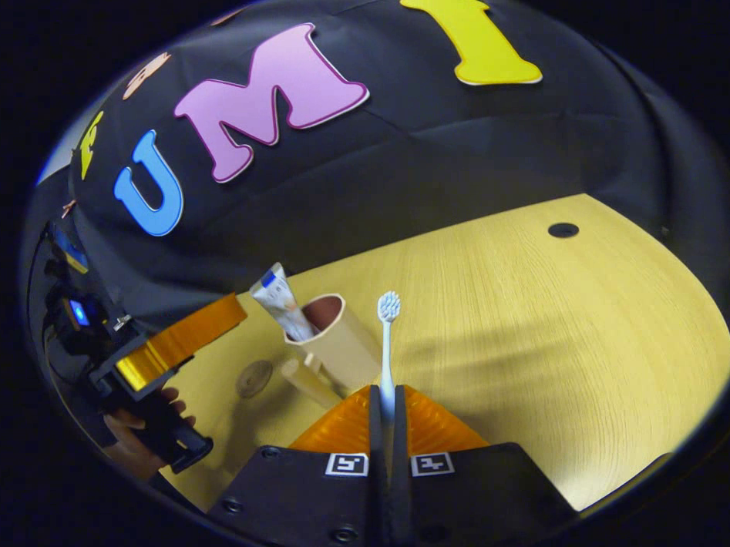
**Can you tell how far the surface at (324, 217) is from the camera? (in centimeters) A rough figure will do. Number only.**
49

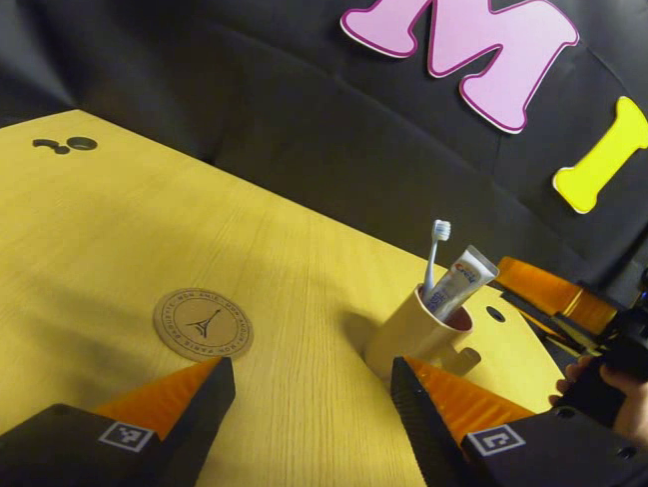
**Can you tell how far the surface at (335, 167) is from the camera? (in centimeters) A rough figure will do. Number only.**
54

